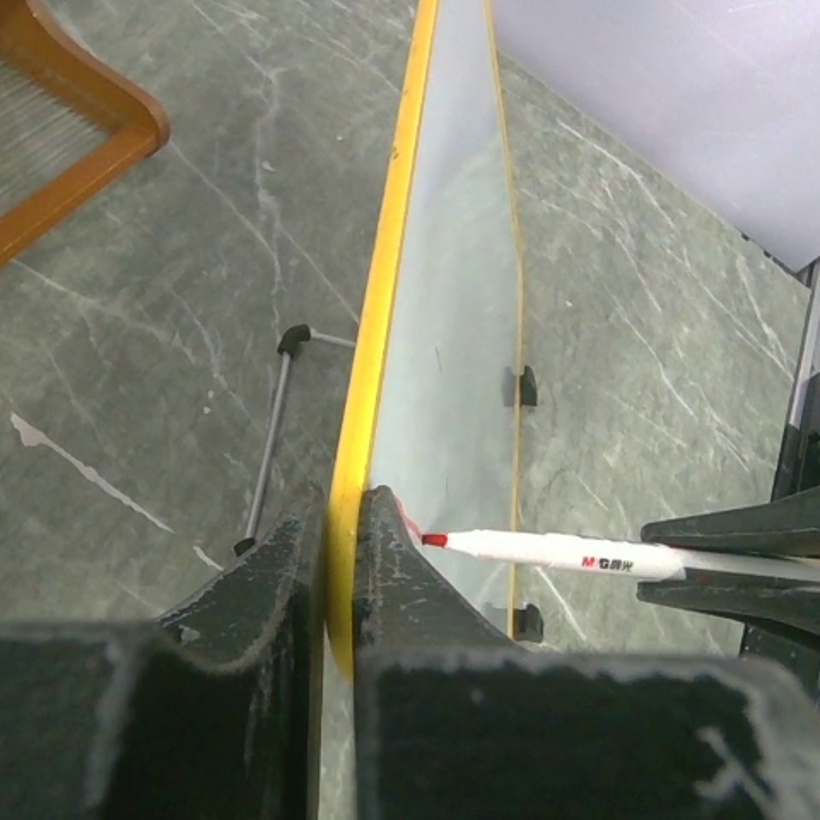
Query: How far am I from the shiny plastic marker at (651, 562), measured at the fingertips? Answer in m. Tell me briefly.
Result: The straight-line distance between the gripper tips and the shiny plastic marker at (651, 562) is 0.102m.
